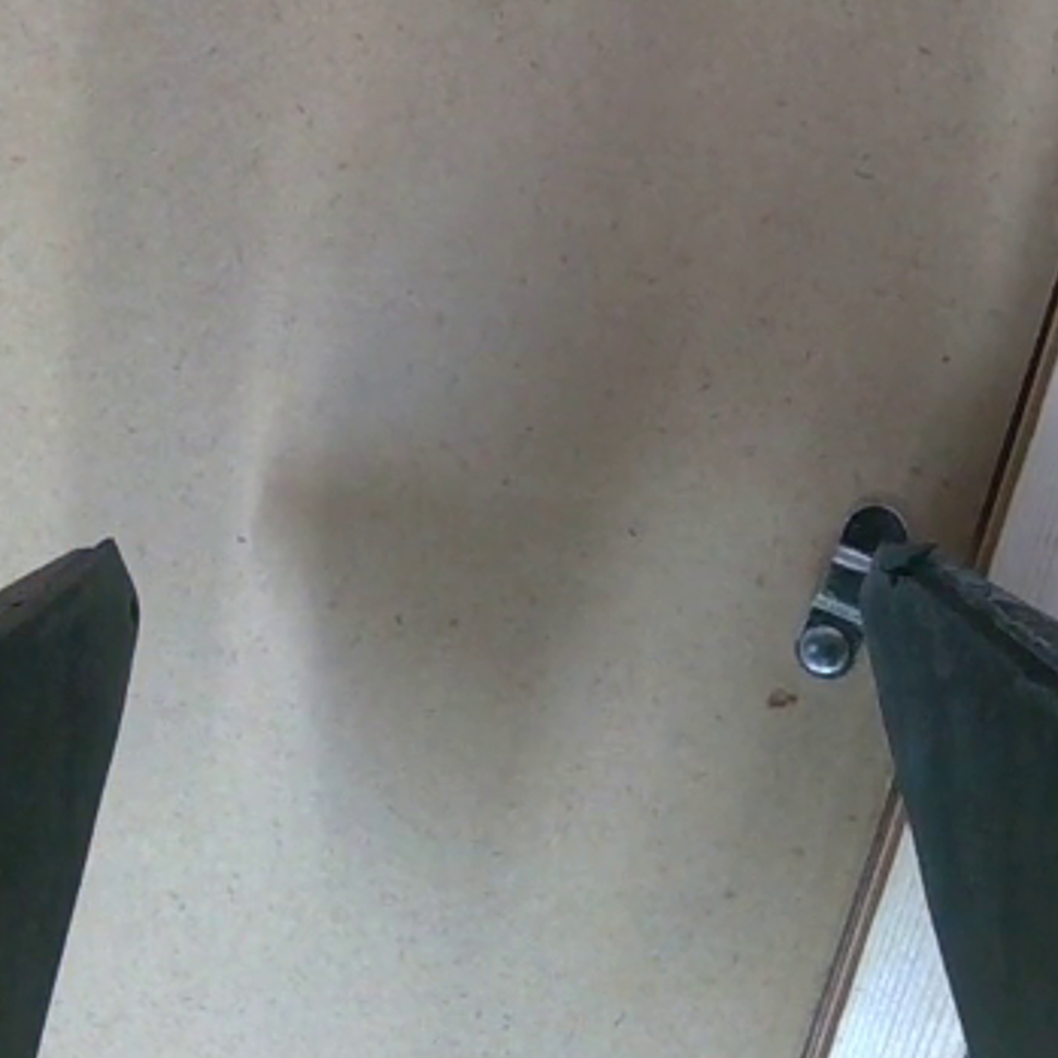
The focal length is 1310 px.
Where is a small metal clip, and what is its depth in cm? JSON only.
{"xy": [841, 650], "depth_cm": 16.1}
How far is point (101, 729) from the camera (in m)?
0.140
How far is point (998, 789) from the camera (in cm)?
11.1
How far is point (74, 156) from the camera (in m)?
0.176
